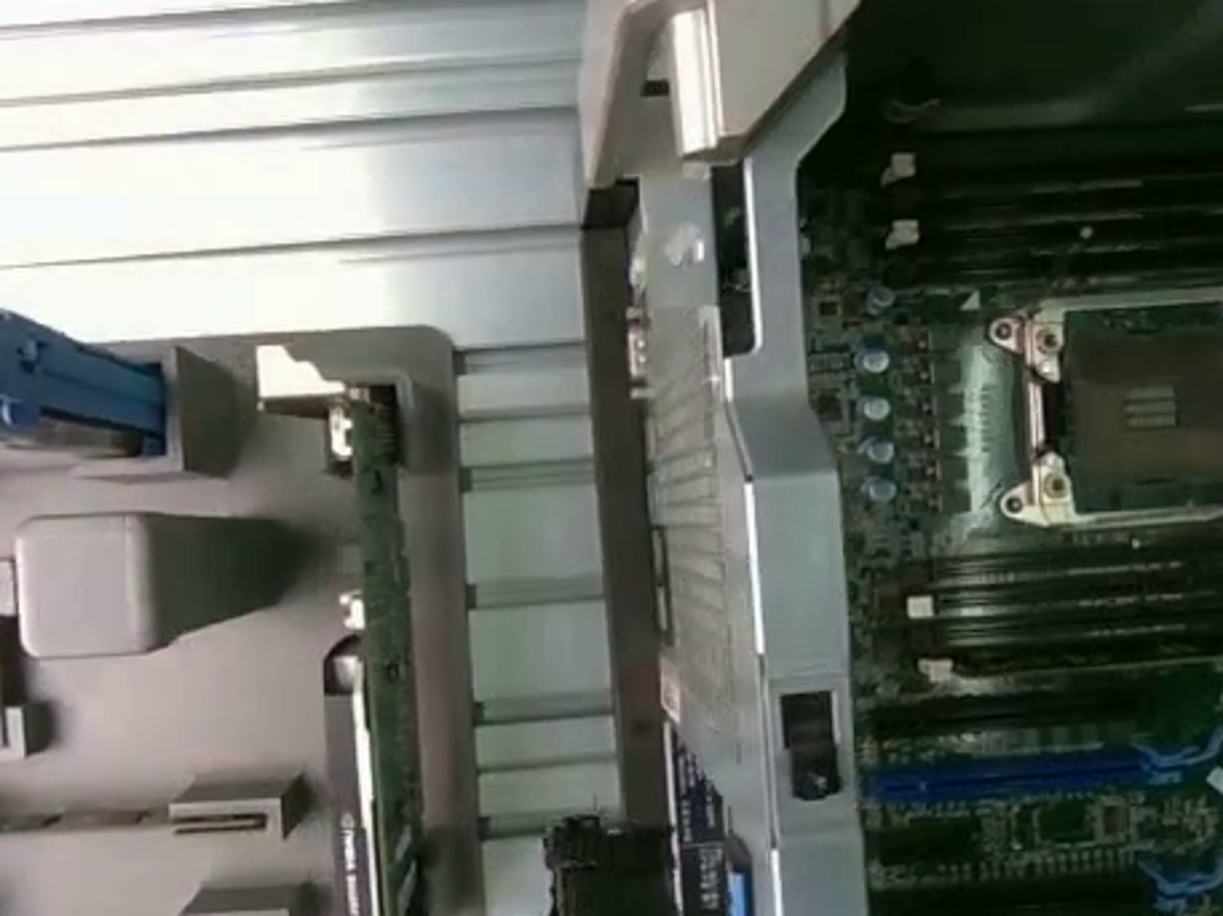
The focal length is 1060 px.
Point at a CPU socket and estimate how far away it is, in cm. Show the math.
Location: (1152, 405)
Opposite edges: (1135, 295), (1149, 520)
Apparent size = √((1149 − 1135)² + (520 − 295)²) = 225 px
True size ≈ 7.3 cm
Depth = focal length × true size ÷ apparent size = 1060 × 7.3 ÷ 225 = 34.4 cm
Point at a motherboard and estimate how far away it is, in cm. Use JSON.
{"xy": [1109, 352], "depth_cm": 33.9}
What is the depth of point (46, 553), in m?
0.210
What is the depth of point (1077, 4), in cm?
25.1
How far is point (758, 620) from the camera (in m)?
0.191
